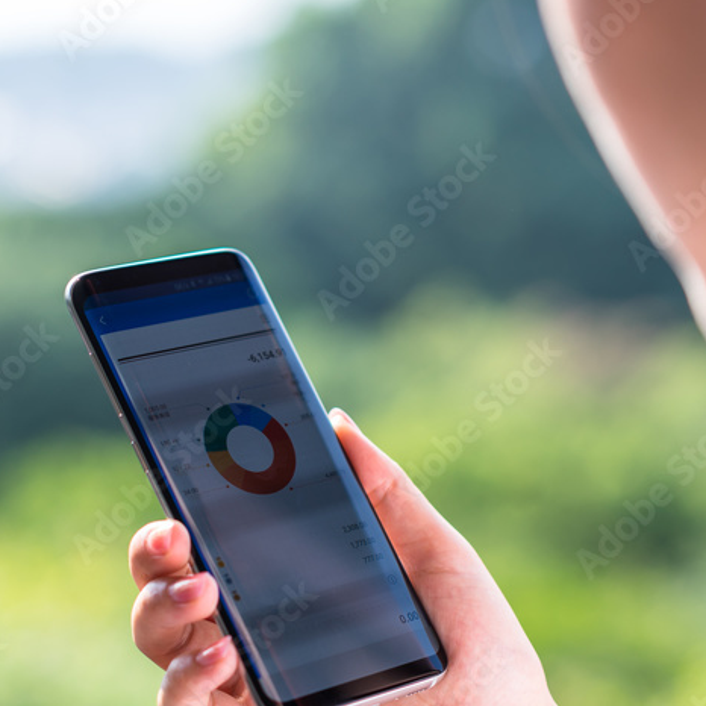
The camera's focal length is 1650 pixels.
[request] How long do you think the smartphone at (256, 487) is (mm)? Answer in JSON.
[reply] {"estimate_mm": 142}
